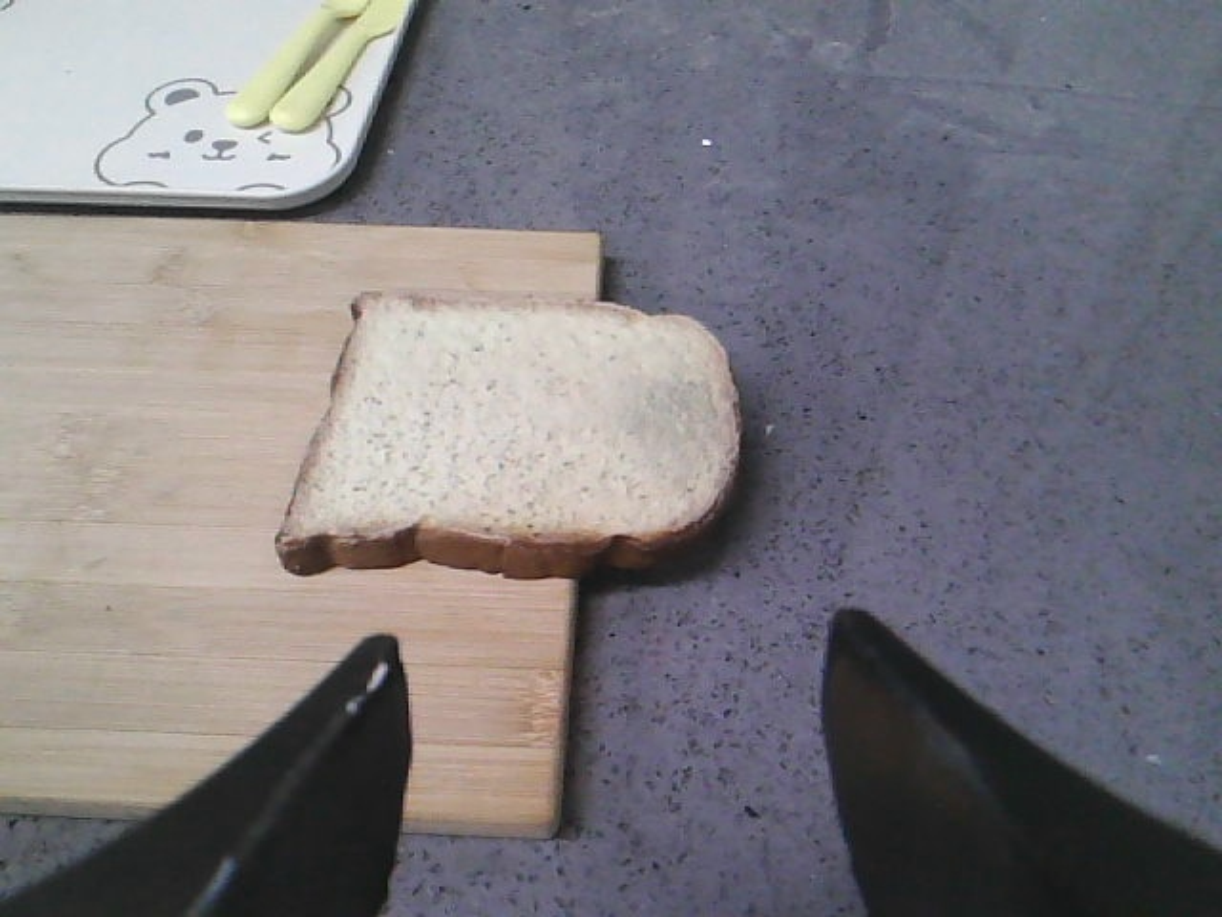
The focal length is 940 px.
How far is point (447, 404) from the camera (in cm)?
31.2
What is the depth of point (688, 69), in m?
0.51
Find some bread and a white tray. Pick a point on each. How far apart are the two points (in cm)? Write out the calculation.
Bread: pixel (524, 438), depth ≈ 30.3 cm
White tray: pixel (117, 86), depth ≈ 48.7 cm
Difference in the image plane ≈ 28.7 cm
Depth difference = 48.7 - 30.3 = 18.4 cm
Straight-line distance = √(difference in the image plane² + depth difference²) = √(28.7² + 18.4²) = 34.1 cm
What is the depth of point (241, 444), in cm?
32.4
